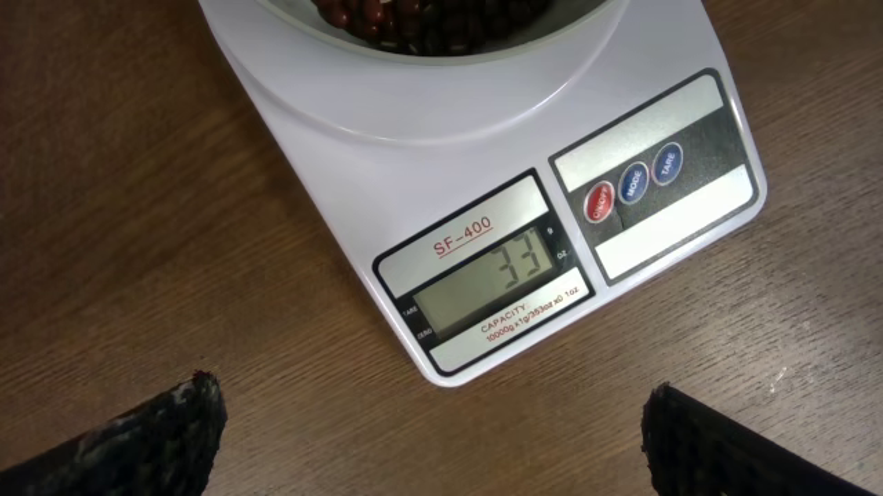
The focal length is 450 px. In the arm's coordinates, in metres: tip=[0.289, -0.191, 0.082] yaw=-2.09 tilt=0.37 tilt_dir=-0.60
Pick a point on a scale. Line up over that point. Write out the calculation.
Scale: pixel (522, 171)
Spot straight below the gripper: (433, 322)
Error right in the picture ≈ 0.031 m
Error up in the picture ≈ 0.056 m
Picture right, in the arm's axes = (cos(yaw), sin(yaw)) = (cos(-2.09), sin(-2.09)) = (-0.496, -0.868)
Picture up, in the arm's axes = (-sin(yaw), cos(yaw)) = (0.868, -0.496)
Move = error right × picture right + error up × picture up = 0.031 × (-0.496, -0.868) + 0.056 × (0.868, -0.496) = (0.033, -0.055) m
Goal = tip + move = (0.289, -0.191) + (0.033, -0.055) = (0.322, -0.246) m
Length of the move = √(0.033² + (-0.055)²) = 0.064 m
Already lined up (within 0.02 m)? 0.064 ≥ 0.02, so no
